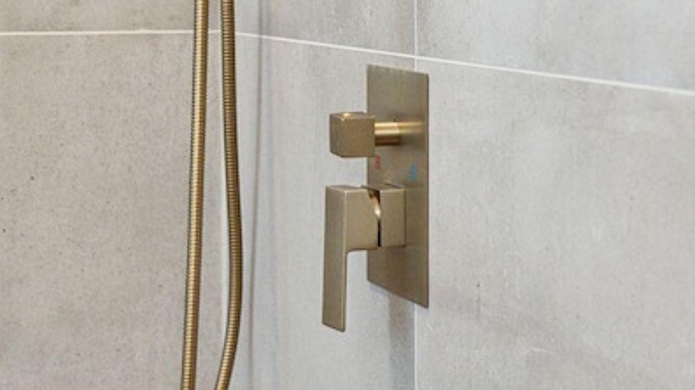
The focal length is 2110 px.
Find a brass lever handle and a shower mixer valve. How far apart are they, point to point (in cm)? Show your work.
Brass lever handle: pixel (356, 235), depth: about 160.5 cm
Shower mixer valve: pixel (384, 195), depth: about 161.7 cm
Difference across the image: about 3.7 cm
Depth difference = 161.7 - 160.5 = 1.2 cm
Distance = sqrt(difference across the image^2 + depth difference^2) = sqrt(3.7^2 + 1.2^2) = 3.9 cm
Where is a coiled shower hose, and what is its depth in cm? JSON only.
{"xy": [196, 163], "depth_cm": 198.2}
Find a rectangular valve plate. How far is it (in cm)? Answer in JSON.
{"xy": [405, 175], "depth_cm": 161.0}
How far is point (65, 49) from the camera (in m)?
2.135
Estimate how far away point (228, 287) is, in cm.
220.1
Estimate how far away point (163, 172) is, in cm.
218.3
